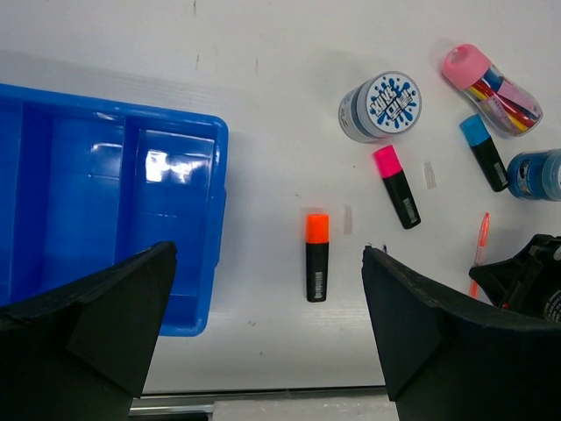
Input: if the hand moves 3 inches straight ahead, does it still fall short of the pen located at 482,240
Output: yes
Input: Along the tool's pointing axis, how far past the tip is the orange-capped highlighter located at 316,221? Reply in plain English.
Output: 6.5 inches in the pointing direction.
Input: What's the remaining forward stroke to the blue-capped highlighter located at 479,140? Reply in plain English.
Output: About 10.4 inches, forward only.
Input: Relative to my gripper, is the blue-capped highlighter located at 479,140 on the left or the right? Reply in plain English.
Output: Right, no doubt.
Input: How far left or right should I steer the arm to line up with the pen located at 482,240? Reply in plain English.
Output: From here, 10.9 inches to the right.
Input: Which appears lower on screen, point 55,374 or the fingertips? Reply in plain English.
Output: Point 55,374 is lower in the picture.
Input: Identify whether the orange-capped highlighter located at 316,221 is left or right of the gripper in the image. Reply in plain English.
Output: Right!
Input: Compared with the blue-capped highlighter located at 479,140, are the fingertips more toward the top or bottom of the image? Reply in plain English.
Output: The fingertips are closer to the bottom edge than the blue-capped highlighter located at 479,140.
